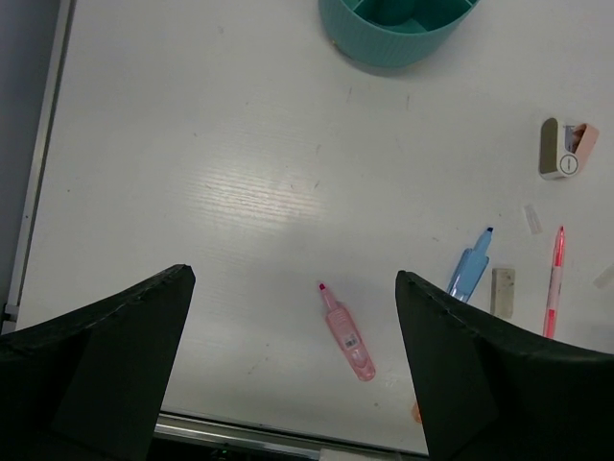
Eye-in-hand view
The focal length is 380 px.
**Operator question: is the tan eraser at column 504, row 278 on the right of the gripper? Reply YES or NO.**
YES

**Compute the distance along the gripper's forward axis from the finger tips to the round teal organiser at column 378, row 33. I need it in cm. A rough figure will do.**
25 cm

**How far must the arm move sideways so the gripper is aligned with the pink marker at column 343, row 330? I need it in cm. A rough figure will do.**
right: 4 cm

**How far ahead of the fingertips, along the gripper's axis, is the blue marker at column 474, row 261? I need it in cm. A rough figure will do.**
15 cm

**Check whether the end effector's approach axis comes within 3 cm of the round teal organiser. Reply YES or NO.**
NO

